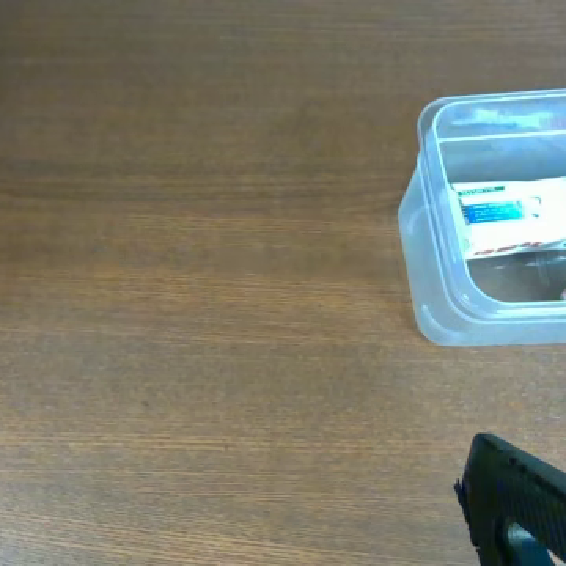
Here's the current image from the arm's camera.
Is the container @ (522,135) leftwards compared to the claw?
No

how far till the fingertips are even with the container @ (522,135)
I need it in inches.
Roughly 10in.

